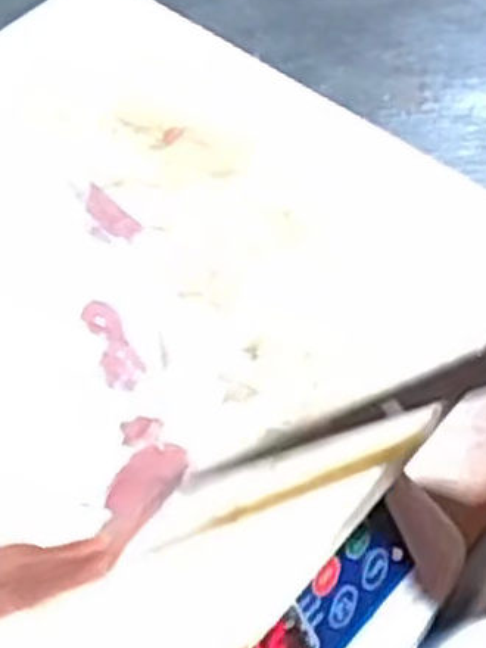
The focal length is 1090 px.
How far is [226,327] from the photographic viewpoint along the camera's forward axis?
0.46 m

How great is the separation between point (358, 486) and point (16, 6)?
2.034ft

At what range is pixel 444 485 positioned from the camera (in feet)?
1.97

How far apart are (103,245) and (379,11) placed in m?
0.49

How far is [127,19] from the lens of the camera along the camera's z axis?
0.56 metres

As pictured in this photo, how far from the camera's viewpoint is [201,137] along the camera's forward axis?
20.35 inches

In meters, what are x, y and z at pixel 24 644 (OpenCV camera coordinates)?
(-0.072, 0.105, 0.395)

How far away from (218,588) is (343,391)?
0.09m

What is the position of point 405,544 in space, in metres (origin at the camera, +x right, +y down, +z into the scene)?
(0.076, 0.101, 0.522)

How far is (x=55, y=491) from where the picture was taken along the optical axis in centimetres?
37.2

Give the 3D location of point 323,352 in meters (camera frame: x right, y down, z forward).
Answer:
(0.033, 0.011, 0.447)

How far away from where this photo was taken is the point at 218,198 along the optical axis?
0.49m

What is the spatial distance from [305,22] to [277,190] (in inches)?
15.86

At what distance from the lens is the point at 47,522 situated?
0.36 metres

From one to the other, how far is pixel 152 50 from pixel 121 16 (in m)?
0.03

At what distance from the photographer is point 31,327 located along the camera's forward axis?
41.3 centimetres

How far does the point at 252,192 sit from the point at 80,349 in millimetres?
133

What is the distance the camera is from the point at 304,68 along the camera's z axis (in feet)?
2.68
